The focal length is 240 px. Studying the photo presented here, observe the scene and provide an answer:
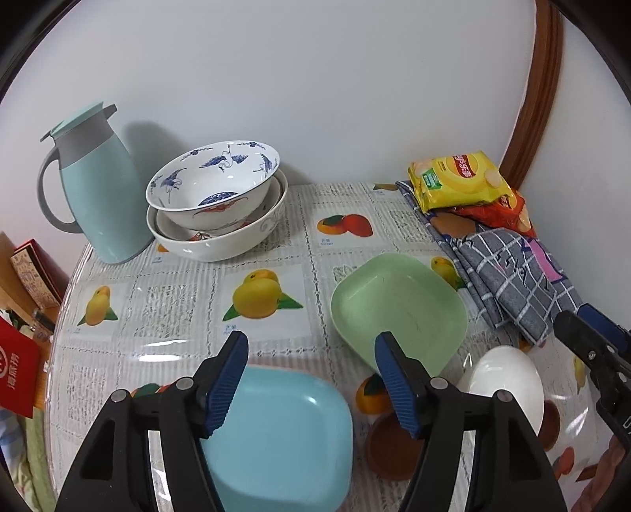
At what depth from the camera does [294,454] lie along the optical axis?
0.17 meters

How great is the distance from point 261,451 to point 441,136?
0.58 metres

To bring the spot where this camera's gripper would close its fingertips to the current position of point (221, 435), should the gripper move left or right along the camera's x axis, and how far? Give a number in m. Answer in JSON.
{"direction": "left", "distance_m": 0.082}

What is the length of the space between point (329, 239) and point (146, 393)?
0.30m

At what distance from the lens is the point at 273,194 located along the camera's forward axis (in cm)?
30.3

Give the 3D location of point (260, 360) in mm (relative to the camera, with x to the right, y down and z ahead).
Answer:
(-50, 86, 227)

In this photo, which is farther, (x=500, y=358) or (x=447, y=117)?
(x=447, y=117)

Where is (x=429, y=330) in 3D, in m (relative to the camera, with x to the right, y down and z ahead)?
(0.138, 0.066, 0.256)

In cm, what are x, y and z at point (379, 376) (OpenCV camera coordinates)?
(6.8, 10.2, 22.1)

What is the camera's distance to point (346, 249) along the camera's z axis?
12.72 inches

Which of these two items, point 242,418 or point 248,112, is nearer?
point 242,418

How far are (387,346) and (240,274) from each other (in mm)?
224

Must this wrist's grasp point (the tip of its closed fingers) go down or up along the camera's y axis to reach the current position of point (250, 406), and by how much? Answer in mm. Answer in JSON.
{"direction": "down", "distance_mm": 86}

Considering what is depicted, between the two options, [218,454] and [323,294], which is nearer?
[218,454]

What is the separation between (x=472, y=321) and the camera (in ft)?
0.86

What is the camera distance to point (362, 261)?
311 millimetres

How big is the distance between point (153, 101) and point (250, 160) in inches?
7.91

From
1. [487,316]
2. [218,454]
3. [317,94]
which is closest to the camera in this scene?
[218,454]

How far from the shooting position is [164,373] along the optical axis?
208mm

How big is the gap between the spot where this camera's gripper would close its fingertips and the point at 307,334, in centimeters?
12.0

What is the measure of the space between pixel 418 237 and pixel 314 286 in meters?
0.19

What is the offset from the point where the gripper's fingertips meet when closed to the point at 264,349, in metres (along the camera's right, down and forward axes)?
(-0.047, 0.042, 0.103)

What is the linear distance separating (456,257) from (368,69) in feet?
1.08

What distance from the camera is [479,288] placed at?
0.27 metres

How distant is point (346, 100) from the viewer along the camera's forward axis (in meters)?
0.32

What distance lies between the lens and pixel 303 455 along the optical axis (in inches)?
6.55

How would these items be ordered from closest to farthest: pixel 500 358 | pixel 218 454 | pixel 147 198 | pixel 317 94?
1. pixel 218 454
2. pixel 500 358
3. pixel 147 198
4. pixel 317 94
